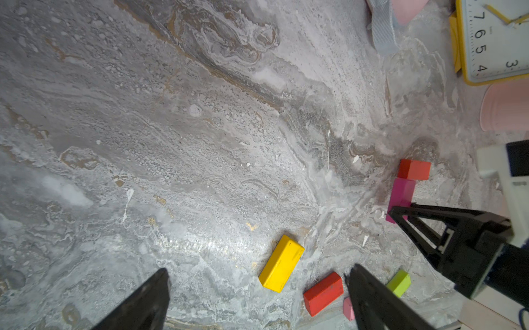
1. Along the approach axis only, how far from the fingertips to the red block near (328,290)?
around 10 centimetres
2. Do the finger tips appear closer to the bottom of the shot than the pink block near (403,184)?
yes
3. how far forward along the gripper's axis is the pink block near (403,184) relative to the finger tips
around 17 centimetres
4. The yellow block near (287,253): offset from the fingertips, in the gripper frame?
right 3 centimetres, then down 9 centimetres, then forward 9 centimetres
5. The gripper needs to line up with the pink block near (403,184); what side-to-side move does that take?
right 21 centimetres
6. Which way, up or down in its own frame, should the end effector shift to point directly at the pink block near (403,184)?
down
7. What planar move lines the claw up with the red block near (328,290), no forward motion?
right 10 centimetres, then down 17 centimetres
